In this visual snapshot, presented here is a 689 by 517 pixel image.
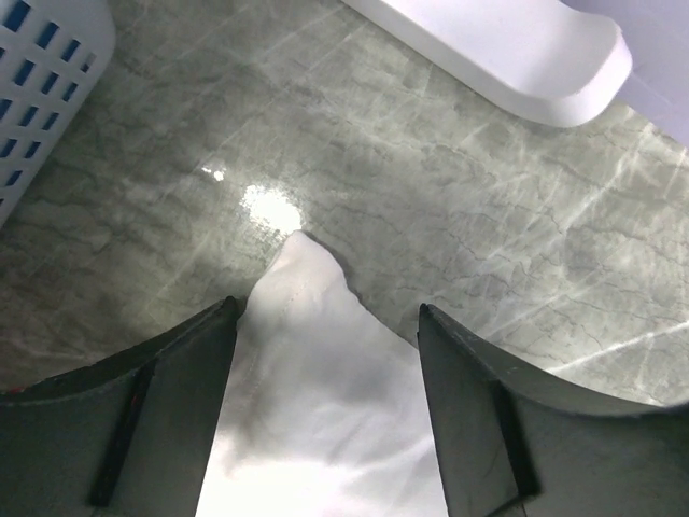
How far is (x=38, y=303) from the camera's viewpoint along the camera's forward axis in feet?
0.502

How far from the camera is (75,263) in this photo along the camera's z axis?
0.499 feet

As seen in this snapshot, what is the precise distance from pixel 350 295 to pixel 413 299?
0.93 inches

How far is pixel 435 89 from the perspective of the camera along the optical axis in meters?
0.150

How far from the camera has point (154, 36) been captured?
0.147m

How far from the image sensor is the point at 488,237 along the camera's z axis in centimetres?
15.4

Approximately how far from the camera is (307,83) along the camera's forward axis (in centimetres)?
14.9

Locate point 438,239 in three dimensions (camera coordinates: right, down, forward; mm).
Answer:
(35, -8, 154)

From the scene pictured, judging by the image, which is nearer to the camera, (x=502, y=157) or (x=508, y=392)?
(x=508, y=392)

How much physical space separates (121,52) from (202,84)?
0.031 m

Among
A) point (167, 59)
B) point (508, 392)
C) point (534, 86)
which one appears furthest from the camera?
point (167, 59)

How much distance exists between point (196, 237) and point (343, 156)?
0.199 feet

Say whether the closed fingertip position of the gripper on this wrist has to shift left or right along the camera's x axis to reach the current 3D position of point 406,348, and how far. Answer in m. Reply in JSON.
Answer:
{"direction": "right", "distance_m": 0.029}

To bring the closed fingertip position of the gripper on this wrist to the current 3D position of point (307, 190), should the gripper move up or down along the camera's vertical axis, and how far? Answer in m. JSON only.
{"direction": "up", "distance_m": 0.043}

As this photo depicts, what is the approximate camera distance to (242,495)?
153mm

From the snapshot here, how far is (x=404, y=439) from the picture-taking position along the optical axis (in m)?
0.154

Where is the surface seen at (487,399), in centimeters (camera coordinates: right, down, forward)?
(2.7, 2.6, 7.8)

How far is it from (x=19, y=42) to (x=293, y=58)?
3.20 inches

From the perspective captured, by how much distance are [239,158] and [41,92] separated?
0.194 feet

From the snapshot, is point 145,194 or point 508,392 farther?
point 145,194

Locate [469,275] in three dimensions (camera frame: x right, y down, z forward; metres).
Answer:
(0.047, 0.005, 0.155)

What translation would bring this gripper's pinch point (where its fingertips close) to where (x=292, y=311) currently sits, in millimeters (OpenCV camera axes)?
(-12, 0, -1)

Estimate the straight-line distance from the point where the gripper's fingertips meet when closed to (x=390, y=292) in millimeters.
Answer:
25

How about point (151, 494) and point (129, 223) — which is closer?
point (151, 494)

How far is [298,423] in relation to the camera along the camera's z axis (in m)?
0.150

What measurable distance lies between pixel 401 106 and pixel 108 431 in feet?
0.428

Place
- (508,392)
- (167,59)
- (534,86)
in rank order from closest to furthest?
1. (508,392)
2. (534,86)
3. (167,59)
